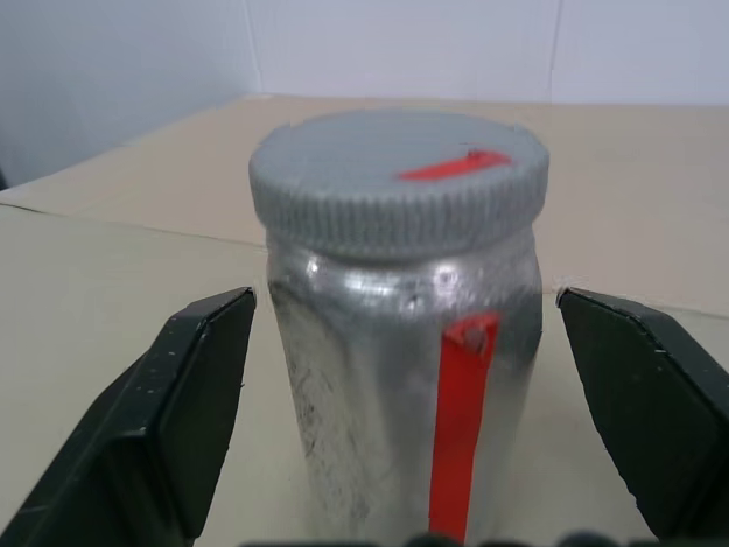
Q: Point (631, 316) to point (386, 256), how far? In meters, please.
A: 0.044 m
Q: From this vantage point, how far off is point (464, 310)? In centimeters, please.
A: 6.7 cm
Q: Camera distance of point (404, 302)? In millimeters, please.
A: 65 mm
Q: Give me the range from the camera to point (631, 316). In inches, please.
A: 3.0 in
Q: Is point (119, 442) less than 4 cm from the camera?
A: no
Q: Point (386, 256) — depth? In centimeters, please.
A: 6.4 cm
